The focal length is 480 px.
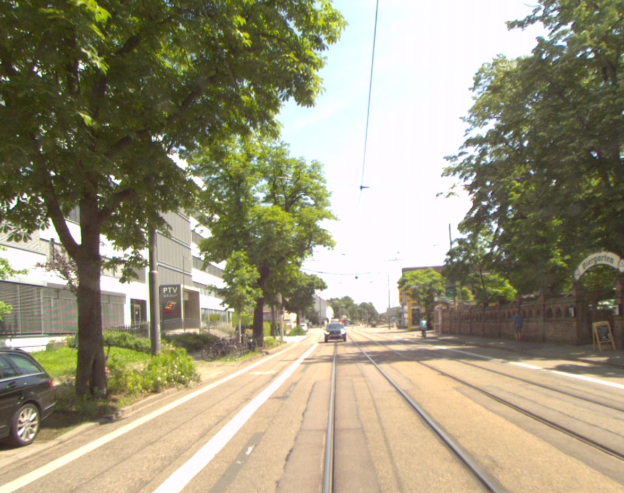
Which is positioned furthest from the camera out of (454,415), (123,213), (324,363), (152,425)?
(324,363)

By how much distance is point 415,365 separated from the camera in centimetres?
1613

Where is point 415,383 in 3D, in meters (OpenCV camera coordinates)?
(2.62, 3.43, 11.60)

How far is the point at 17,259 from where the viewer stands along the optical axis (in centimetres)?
2425

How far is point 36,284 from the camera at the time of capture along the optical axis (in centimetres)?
2535

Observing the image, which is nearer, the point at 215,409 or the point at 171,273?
the point at 215,409

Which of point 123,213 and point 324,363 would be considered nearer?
point 123,213

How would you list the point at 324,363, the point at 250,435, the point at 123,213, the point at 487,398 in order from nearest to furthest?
the point at 250,435 < the point at 487,398 < the point at 123,213 < the point at 324,363

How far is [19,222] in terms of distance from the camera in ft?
30.4

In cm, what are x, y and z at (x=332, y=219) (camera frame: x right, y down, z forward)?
(124, -141, 2858)

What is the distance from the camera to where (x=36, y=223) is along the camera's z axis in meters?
9.47

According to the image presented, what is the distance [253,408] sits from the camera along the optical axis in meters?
9.28

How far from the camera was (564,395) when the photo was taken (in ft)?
29.9

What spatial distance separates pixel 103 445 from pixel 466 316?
123 feet

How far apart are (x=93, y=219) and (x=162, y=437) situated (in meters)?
5.03

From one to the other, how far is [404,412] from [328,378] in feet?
20.6

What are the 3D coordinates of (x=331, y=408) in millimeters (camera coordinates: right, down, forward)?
(381, 3078, 8809)

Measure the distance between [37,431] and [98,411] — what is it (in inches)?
74.6

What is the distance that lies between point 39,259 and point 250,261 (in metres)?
11.0

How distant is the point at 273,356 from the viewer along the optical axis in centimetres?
2470

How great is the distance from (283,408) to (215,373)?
8.70m

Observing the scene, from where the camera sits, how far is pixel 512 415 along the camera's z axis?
300 inches

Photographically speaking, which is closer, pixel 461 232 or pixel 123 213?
pixel 123 213
